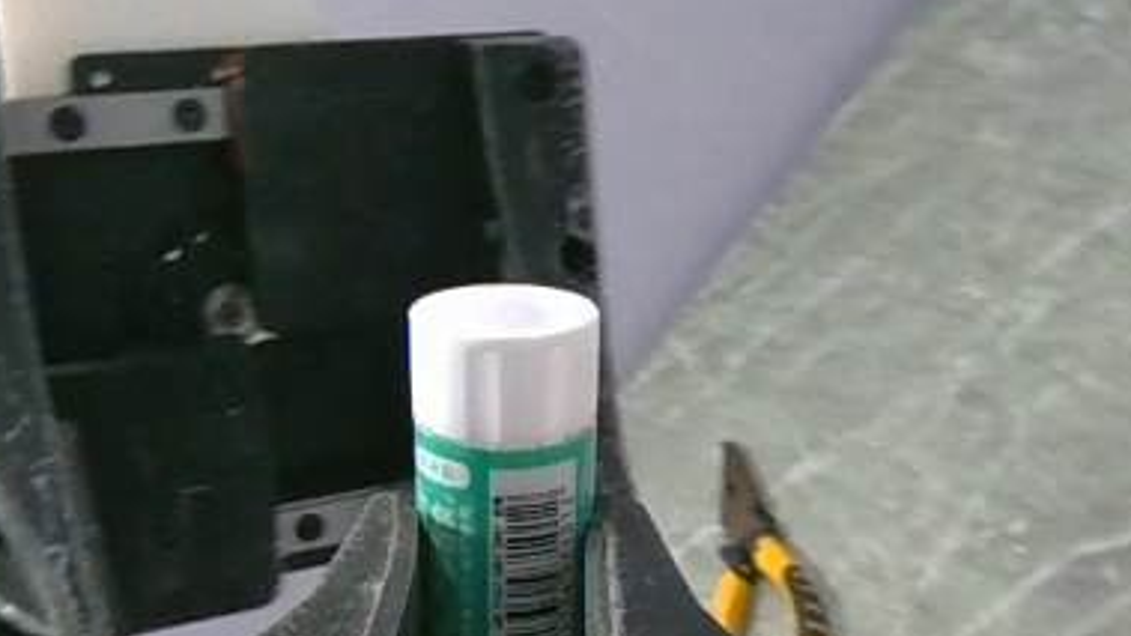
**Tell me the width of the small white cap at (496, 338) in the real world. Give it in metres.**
0.019 m

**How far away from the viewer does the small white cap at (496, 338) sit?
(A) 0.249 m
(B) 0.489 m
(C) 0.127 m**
C

